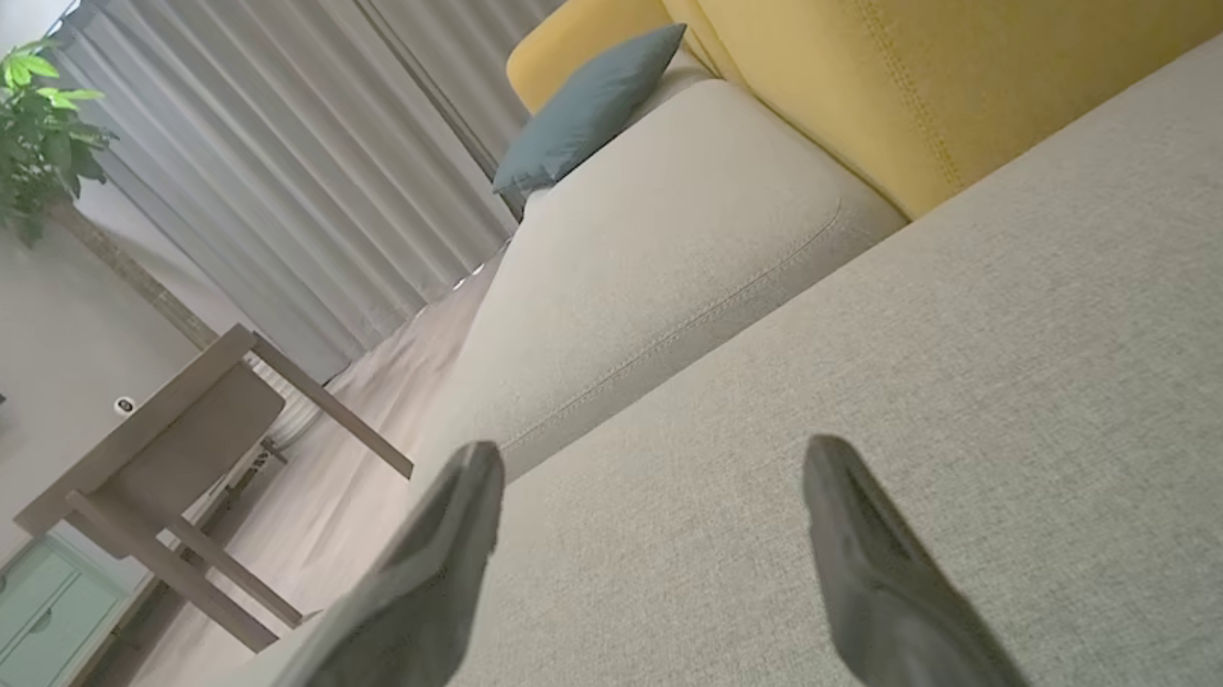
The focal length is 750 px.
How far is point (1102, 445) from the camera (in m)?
0.225
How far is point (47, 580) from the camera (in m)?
2.149
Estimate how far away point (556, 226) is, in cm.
122.3
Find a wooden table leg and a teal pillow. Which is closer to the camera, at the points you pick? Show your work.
Wooden table leg: at (126, 537), depth ≈ 105.9 cm
Teal pillow: at (577, 120), depth ≈ 167.6 cm
Comparison: 105.9 < 167.6
Closer: wooden table leg
